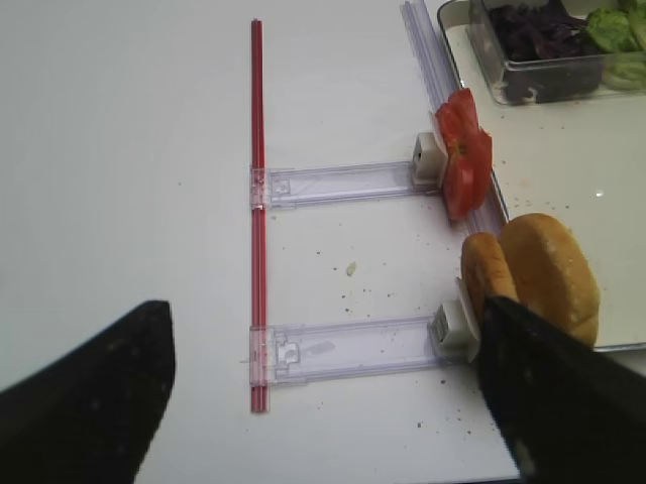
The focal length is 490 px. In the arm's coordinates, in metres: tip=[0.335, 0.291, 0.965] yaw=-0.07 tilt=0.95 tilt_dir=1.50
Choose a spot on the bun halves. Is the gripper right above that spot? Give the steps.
Bun halves: at (531, 278)
Going straight down, the gripper lands at: (323, 459)
Gap right in the picture: about 0.118 m
Gap up in the picture: about 0.081 m
Picture right, in the arm's axes = (cos(yaw), sin(yaw)) = (cos(-0.07), sin(-0.07)) = (0.998, -0.070)
Picture up, in the arm's axes = (-sin(yaw), cos(yaw)) = (0.070, 0.998)
Move = gap right * picture right + gap up * picture up = 0.118 * (0.998, -0.070) + 0.081 * (0.070, 0.998) = (0.123, 0.073) m
Goal = tip + move = (0.335, 0.291) + (0.123, 0.073) = (0.458, 0.364) m
Length of the move = sqrt(0.123^2 + 0.073^2) = 0.143 m
Lined up (within 0.02 m)? 0.143 >= 0.02, so no
